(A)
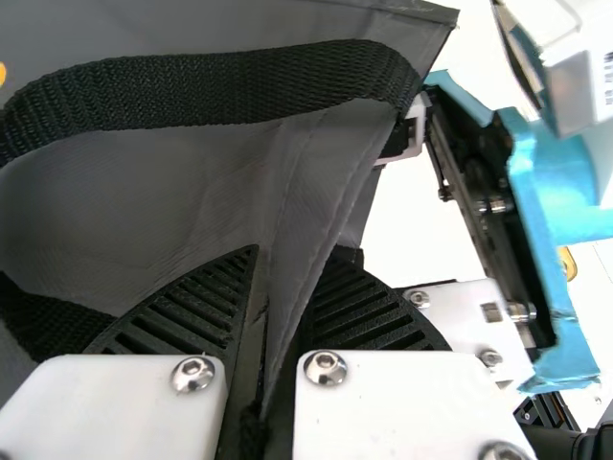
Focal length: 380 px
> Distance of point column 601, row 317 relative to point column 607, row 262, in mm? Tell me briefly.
Approximately 116mm.
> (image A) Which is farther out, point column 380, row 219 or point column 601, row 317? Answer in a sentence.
The farther one is point column 601, row 317.
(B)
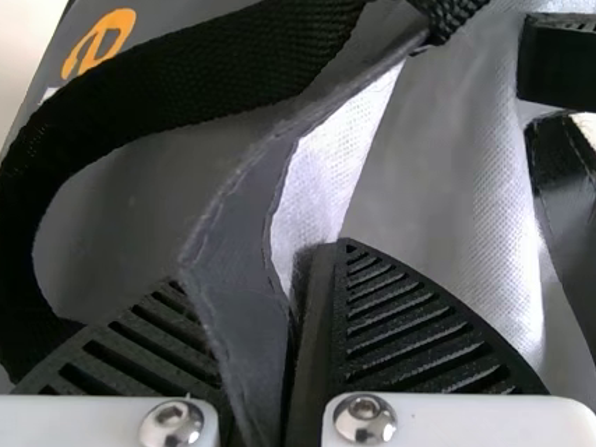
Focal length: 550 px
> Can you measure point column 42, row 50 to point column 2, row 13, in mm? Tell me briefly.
~49mm
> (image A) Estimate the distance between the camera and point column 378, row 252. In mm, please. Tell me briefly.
About 449mm from the camera.
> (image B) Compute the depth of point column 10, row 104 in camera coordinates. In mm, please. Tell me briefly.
About 486mm.
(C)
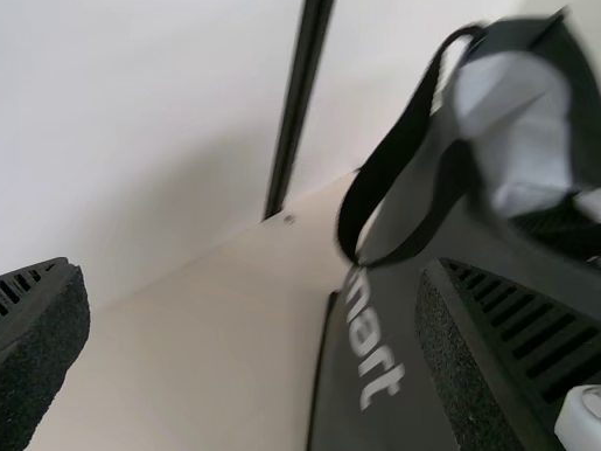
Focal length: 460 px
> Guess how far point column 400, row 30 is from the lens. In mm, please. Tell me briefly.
Roughly 550mm.
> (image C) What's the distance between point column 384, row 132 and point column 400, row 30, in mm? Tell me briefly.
Estimated: 193mm.
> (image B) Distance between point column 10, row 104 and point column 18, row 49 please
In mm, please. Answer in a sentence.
They're about 60mm apart.
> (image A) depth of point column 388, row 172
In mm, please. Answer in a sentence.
I'd say 495mm.
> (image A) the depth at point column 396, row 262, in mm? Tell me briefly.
Depth: 456mm.
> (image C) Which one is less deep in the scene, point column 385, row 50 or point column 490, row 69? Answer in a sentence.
It's point column 490, row 69.
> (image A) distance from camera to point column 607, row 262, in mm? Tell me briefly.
About 698mm.
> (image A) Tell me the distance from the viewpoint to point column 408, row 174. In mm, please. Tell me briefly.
Close to 513mm.
